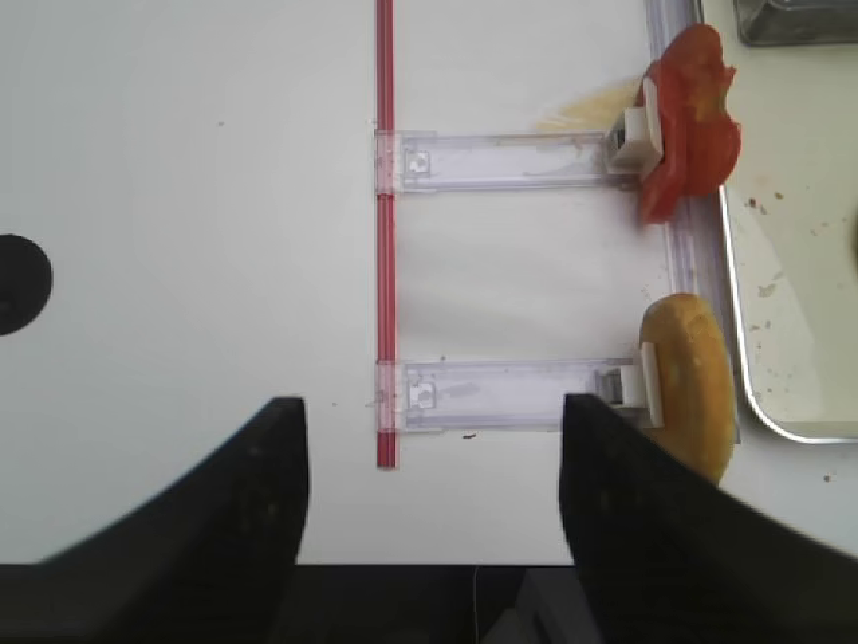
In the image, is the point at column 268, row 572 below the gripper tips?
Yes
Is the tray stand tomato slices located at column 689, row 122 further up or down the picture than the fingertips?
Up
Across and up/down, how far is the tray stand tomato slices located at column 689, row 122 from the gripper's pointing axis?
13.6 cm to the right, then 2.6 cm up
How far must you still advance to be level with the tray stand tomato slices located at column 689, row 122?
Approx. 24.7 cm
